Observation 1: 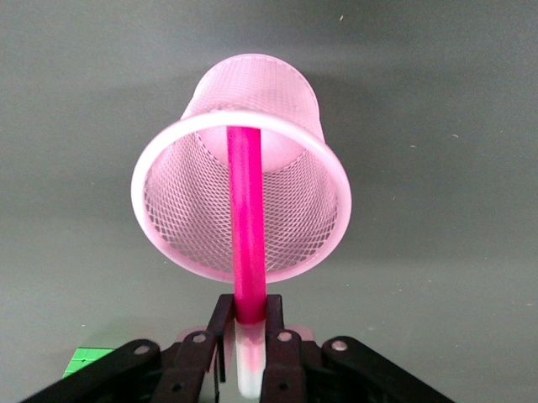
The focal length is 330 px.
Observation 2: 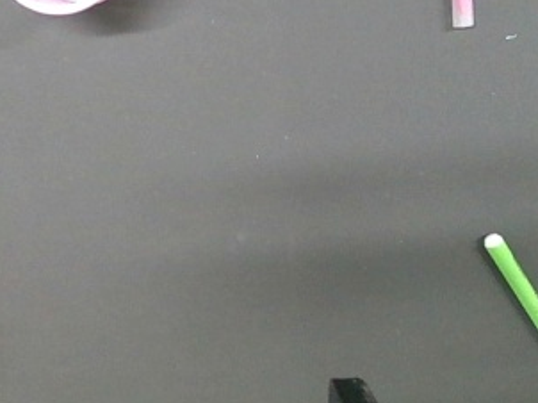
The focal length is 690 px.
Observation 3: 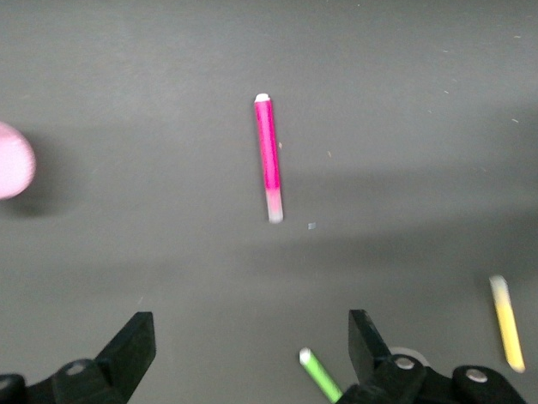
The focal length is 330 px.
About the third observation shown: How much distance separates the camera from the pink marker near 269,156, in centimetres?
35.0

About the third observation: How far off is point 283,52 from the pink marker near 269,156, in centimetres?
10.6

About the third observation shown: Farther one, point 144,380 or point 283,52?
point 144,380

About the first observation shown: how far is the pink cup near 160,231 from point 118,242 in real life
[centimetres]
16.7

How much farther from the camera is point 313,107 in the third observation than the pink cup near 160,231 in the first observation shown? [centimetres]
20.3

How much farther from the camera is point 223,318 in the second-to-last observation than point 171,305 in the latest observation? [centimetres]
21.6

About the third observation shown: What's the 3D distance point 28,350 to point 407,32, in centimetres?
57.0

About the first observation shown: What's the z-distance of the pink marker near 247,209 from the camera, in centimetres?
13.2

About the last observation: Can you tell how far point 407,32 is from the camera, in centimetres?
33.4

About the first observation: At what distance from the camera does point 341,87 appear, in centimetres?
20.2

